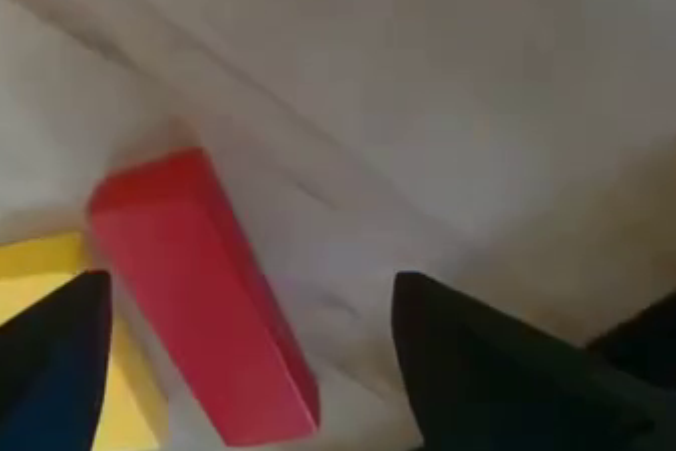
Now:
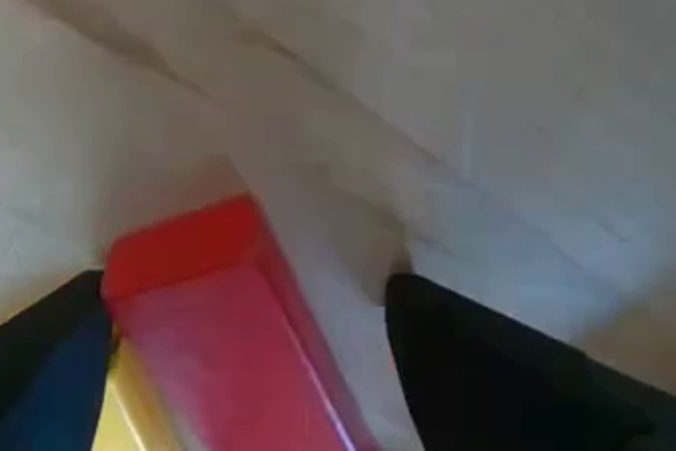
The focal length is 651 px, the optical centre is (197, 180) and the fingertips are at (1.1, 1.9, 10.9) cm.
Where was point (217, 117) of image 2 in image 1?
[170, 99]
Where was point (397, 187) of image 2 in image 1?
[302, 159]
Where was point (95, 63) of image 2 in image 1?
[78, 57]
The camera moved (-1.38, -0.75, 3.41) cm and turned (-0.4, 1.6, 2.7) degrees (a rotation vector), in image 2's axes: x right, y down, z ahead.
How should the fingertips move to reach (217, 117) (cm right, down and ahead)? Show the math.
In image 1: (170, 99)
Lens distortion: small
Without the rotation = (170, 99) rotated by (0.4, -1.6, -2.7) degrees = (148, 96)
Shift in x = 148 - 217 = -69 px
Pixels from centre = 148 - 197 = -49 px
Depth = (focal length * move right - pixels from centre * move ahead) / shift = (651 * (-1.38) - (-49) * 3.41) / (-69) = (-898.38 - (-167.09)) / (-69) = -731.29 / (-69) = 10.6 cm
Right of the camera = (x - centre x) * depth / focal length = (217 - 197) * 10.6 / 651 = 0.3 cm
Down from the camera = (y - centre y) * depth / focal length = (117 - 180) * 10.6 / 651 = -1.0 cm
Offset = (right, down, depth) - fingertips = (0.3, -1.0, 10.6) - (1.1, 1.9, 10.9) = (-0.8, -2.9, -0.3) cm
Between the fingers? no
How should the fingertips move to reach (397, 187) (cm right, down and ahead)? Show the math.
In image 1: (302, 159)
Lens distortion: small
Without the rotation = (302, 159) rotated by (0.4, -1.6, -2.7) degrees = (282, 150)
Shift in x = 282 - 397 = -115 px
Pixels from centre = 282 - 197 = 85 px
Depth = (focal length * move right - pixels from centre * move ahead) / shift = (651 * (-1.38) - 85 * 3.41) / (-115) = (-898.38 - 289.85) / (-115) = -1188.23 / (-115) = 10.3 cm
Right of the camera = (x - centre x) * depth / focal length = (397 - 197) * 10.3 / 651 = 3.2 cm
Down from the camera = (y - centre y) * depth / focal length = (187 - 180) * 10.3 / 651 = 0.1 cm
Offset = (right, down, depth) - fingertips = (3.2, 0.1, 10.3) - (1.1, 1.9, 10.9) = (2.1, -1.8, -0.6) cm
Between the fingers? no
